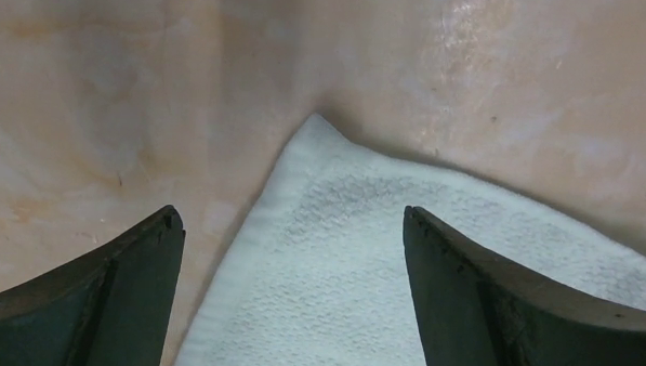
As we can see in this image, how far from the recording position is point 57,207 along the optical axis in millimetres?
174

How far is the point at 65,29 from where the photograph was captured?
0.136 m

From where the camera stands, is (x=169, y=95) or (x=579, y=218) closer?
(x=169, y=95)

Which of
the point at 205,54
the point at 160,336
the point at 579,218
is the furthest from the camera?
the point at 579,218

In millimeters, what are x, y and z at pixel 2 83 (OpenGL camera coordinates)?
(-105, 32, -143)

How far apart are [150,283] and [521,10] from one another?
5.29 inches

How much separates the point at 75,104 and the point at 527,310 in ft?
0.474

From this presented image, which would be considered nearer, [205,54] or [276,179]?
[205,54]

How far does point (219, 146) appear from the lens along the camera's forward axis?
0.541ft

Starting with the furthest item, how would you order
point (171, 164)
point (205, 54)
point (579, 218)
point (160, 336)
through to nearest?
1. point (579, 218)
2. point (171, 164)
3. point (205, 54)
4. point (160, 336)

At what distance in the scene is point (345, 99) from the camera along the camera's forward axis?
0.522ft

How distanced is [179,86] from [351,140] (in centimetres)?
6.2

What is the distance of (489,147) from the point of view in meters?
0.176

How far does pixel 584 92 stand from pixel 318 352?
0.546 feet

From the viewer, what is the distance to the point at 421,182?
0.597ft

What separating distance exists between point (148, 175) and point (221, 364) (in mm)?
119

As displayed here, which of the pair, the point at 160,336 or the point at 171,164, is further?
the point at 171,164

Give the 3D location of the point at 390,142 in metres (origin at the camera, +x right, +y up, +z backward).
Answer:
(0.024, 0.015, -0.171)

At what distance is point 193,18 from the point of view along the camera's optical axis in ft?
0.453

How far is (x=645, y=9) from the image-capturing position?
150 millimetres

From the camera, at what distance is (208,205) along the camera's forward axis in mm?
180

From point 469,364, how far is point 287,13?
0.106 meters

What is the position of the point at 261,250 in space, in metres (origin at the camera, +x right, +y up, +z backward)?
(-0.026, -0.028, -0.196)
